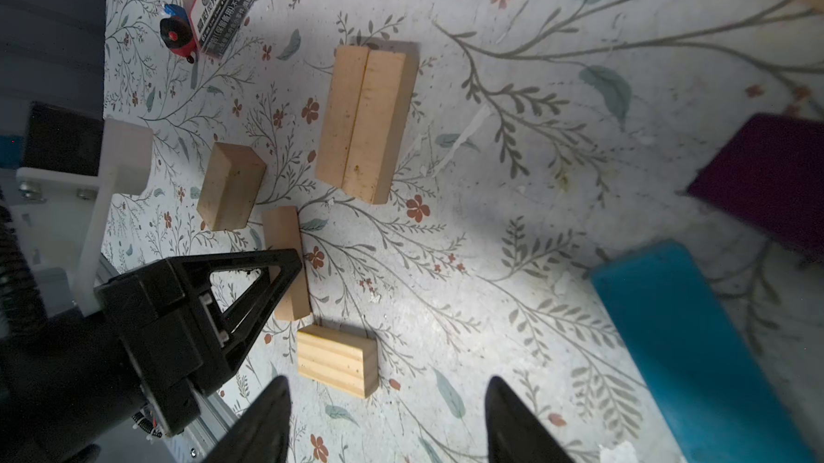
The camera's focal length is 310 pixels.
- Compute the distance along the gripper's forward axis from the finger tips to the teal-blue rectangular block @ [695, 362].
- Around 0.9cm.
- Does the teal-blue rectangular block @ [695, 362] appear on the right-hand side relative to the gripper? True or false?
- True.
